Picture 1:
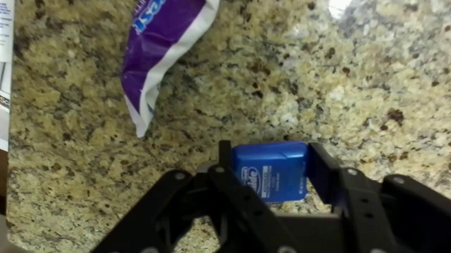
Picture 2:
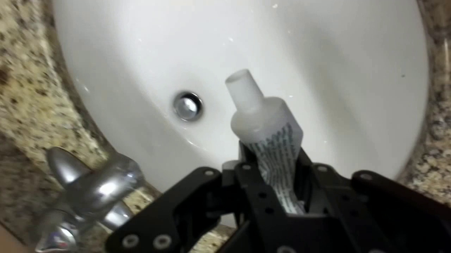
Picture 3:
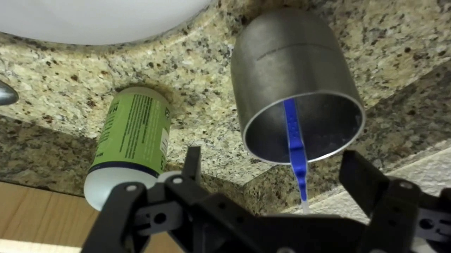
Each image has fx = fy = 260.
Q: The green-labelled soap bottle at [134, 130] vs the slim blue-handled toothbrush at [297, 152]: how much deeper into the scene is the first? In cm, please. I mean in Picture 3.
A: 5 centimeters
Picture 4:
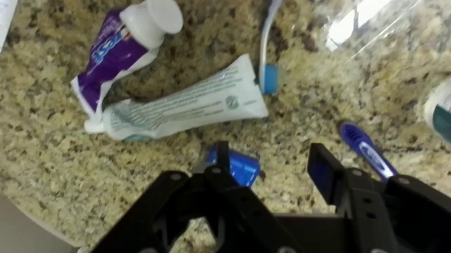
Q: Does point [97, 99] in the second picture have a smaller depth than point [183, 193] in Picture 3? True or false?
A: false
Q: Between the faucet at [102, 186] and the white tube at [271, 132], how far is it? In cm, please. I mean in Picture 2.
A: 18 centimeters
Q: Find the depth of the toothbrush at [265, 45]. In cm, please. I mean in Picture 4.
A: 20 centimeters
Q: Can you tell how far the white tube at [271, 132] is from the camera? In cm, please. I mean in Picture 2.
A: 14 centimeters
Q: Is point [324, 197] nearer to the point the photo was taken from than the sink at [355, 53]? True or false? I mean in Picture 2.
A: true
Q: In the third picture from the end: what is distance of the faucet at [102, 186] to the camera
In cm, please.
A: 24 centimeters
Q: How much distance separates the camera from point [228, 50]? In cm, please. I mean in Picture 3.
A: 25 centimeters
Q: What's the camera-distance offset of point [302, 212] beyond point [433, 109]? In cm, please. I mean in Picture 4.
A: 7 centimeters
